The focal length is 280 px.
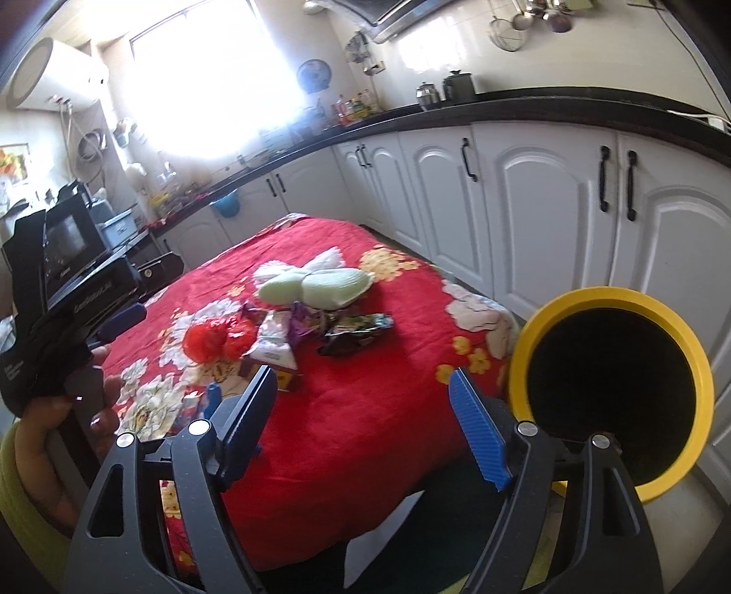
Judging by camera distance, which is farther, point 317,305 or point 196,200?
point 196,200

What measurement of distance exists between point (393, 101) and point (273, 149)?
3.194 feet

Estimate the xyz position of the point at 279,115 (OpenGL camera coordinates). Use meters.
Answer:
(-0.658, 1.445, -1.775)

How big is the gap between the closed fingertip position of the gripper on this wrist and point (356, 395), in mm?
107

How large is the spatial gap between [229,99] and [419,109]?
1.540 m

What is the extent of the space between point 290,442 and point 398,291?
0.193 meters

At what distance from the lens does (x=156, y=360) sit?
1.206 ft

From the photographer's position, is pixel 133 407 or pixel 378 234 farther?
pixel 378 234

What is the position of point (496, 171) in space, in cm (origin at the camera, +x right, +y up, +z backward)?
(33.4, 32.3, -59.5)

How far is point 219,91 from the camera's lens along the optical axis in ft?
4.977

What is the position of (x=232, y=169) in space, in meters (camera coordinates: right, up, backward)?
(-1.023, 1.021, -1.844)

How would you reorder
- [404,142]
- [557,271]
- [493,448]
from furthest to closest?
[404,142] → [557,271] → [493,448]

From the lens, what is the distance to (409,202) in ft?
3.694

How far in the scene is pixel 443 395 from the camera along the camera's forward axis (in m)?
0.214

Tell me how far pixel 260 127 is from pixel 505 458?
7.735 feet

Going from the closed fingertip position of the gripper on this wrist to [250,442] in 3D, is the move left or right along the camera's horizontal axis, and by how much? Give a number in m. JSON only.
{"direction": "left", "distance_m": 0.039}

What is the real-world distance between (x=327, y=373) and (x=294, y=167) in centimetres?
162.3

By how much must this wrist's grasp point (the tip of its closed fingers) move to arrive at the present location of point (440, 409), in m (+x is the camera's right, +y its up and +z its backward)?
(0.061, -0.053, -0.082)

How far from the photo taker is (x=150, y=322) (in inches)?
20.72

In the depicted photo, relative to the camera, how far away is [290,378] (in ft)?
0.797

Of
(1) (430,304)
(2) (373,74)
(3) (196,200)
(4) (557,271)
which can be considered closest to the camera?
(1) (430,304)

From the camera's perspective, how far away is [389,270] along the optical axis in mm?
340

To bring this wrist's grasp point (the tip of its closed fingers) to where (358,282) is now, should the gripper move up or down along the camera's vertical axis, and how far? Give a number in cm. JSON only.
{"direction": "up", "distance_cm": 5.6}

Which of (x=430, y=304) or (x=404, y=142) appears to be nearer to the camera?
(x=430, y=304)

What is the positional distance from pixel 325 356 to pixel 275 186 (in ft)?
5.152

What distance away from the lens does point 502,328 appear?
25.2 cm

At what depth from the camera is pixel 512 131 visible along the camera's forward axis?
47.2cm
